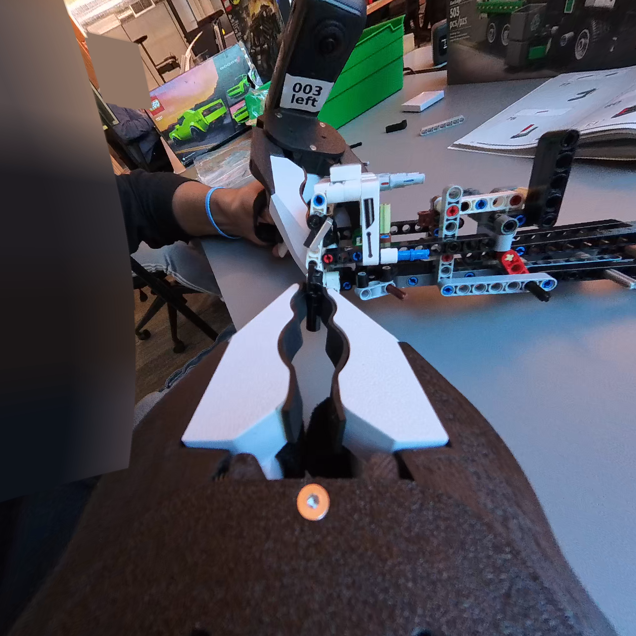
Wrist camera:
<question>How big is the depth gap between the loose grey beam at (442,125) and the short black pin at (312,309)? Answer in metres. No need to be exact. Format: JSON</question>
<answer>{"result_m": 0.23}</answer>
<question>Is the desk at (516,378) farther from the camera than the green bin at (364,72), or is it the other way around? Format: JSON</question>
<answer>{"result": "green bin"}</answer>
<question>How far off is the short black pin at (312,309) from the loose grey beam at (442,125)? Answer in metres. No need to be exact. Format: JSON</question>
<answer>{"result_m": 0.39}</answer>
